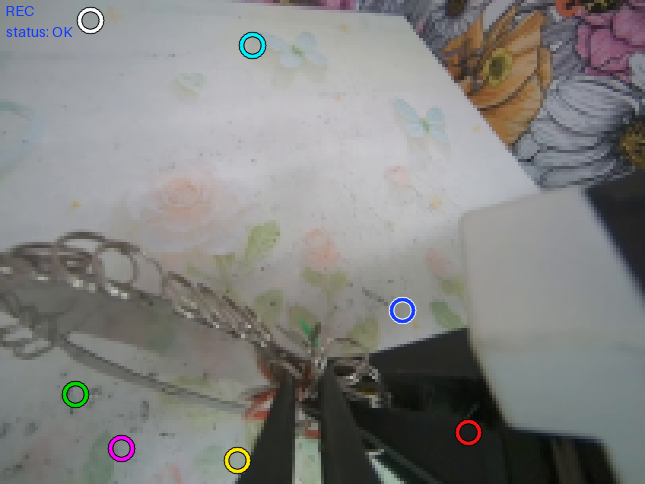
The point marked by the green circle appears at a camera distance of 7.3 inches.
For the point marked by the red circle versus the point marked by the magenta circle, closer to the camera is the point marked by the red circle.
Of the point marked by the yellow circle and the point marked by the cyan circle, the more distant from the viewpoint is the point marked by the cyan circle.
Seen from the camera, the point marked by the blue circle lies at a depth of 12.0 inches.
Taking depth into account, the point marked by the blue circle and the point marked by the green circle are 11.4 inches apart.
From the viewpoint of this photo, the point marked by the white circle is 12.5 inches away.
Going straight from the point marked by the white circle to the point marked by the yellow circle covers 19.0 inches.
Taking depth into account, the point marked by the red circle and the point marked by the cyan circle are 19.0 inches apart.
